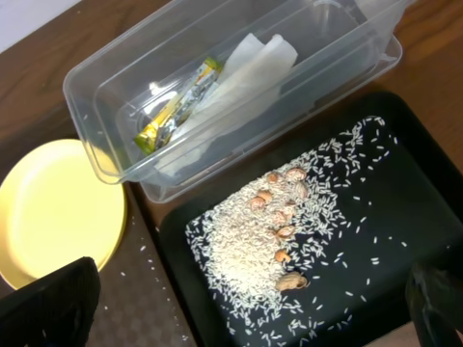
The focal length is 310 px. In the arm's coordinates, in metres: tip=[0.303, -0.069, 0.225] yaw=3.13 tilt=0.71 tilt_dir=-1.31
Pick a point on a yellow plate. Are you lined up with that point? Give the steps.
Yellow plate: at (57, 213)
Where the gripper would land if it went straight down: (301, 263)
Gap right in the image ~ -0.296 m
Gap up in the image ~ 0.055 m
Image right, in the arm's axes = (cos(yaw), sin(yaw)) = (cos(3.13), sin(3.13)) = (-1.000, 0.012)
Image up, in the arm's axes = (-sin(yaw), cos(yaw)) = (-0.012, -1.000)
Move = gap right * image right + gap up * image up = -0.296 * (-1.000, 0.012) + 0.055 * (-0.012, -1.000) = (0.295, -0.059) m
Goal = tip + move = (0.303, -0.069) + (0.295, -0.059) = (0.598, -0.128) m
Length of the move = sqrt(0.295**2 + (-0.059)**2) = 0.301 m
Lined up (within 0.02 m)? 0.301 >= 0.02, so no
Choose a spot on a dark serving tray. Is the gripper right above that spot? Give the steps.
Dark serving tray: at (428, 211)
Where the gripper would land if it went straight down: (301, 263)
Gap right in the image ~ 0.122 m
Gap up in the image ~ 0.049 m
Image right, in the arm's axes = (cos(yaw), sin(yaw)) = (cos(3.13), sin(3.13)) = (-1.000, 0.012)
Image up, in the arm's axes = (-sin(yaw), cos(yaw)) = (-0.012, -1.000)
Move = gap right * image right + gap up * image up = 0.122 * (-1.000, 0.012) + 0.049 * (-0.012, -1.000) = (-0.123, -0.048) m
Goal = tip + move = (0.303, -0.069) + (-0.123, -0.048) = (0.180, -0.117) m
Length of the move = sqrt((-0.123)**2 + (-0.048)**2) = 0.132 m
Lined up (within 0.02 m)? 0.132 >= 0.02, so no
